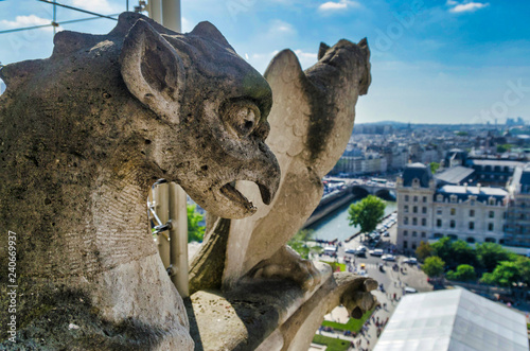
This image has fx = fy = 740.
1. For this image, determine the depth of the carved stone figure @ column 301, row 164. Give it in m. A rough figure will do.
Roughly 4.1 metres.
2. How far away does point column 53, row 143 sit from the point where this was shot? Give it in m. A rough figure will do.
It's about 2.6 metres away.
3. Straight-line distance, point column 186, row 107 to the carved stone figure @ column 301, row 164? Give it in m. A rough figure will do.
It comes to 1.5 metres.
